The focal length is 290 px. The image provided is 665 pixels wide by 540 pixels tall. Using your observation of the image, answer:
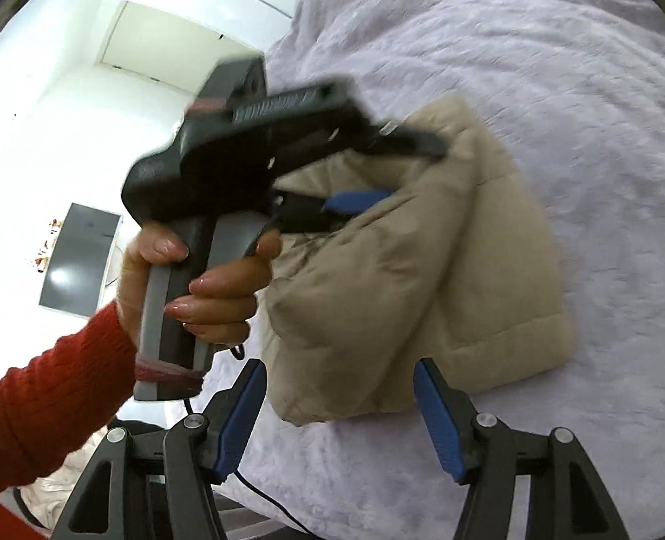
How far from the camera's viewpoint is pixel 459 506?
14.8cm

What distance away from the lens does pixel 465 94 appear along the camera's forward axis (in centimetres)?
28.7

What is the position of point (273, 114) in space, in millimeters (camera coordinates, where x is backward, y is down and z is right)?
(-106, -66, -25)

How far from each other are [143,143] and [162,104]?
2.023 ft

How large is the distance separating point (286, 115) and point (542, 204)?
0.731ft

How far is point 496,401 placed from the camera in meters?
0.17

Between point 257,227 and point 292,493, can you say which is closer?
point 257,227

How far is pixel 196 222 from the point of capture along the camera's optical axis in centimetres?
14.3

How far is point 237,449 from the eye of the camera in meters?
0.08

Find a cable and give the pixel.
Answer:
[272, 504]

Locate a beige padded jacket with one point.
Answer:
[439,272]

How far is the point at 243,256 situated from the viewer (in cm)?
14.4

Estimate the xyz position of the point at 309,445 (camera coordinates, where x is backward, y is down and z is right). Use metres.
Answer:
(-0.300, 0.212, -0.030)

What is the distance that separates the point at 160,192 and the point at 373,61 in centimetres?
54.2

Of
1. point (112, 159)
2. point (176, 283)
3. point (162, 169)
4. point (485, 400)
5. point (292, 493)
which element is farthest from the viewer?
point (112, 159)

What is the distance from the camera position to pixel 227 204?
146mm

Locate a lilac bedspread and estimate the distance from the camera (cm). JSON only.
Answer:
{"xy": [555, 113], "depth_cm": 19.4}

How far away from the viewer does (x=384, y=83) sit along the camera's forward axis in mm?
421

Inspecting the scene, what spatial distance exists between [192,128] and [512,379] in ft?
0.80

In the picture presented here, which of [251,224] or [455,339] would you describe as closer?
[251,224]
